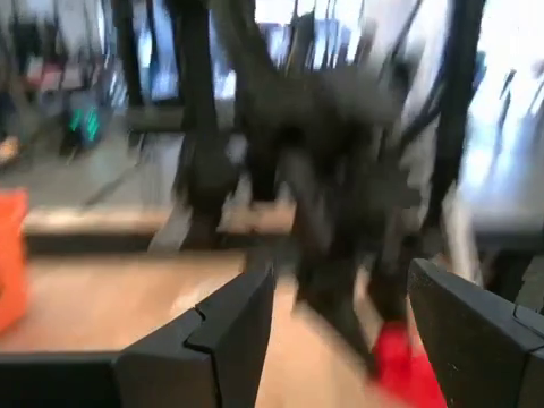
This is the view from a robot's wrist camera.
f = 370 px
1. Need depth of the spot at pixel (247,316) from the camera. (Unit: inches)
3.0 in.
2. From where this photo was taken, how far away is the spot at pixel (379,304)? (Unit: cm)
Roughly 29.3 cm.
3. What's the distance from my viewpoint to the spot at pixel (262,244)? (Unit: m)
The spot at pixel (262,244) sits about 0.572 m away.
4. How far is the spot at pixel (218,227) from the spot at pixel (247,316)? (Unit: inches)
Roughly 20.7 in.
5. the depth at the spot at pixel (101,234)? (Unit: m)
Estimated at 0.633 m.
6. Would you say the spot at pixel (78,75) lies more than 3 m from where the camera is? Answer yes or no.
yes
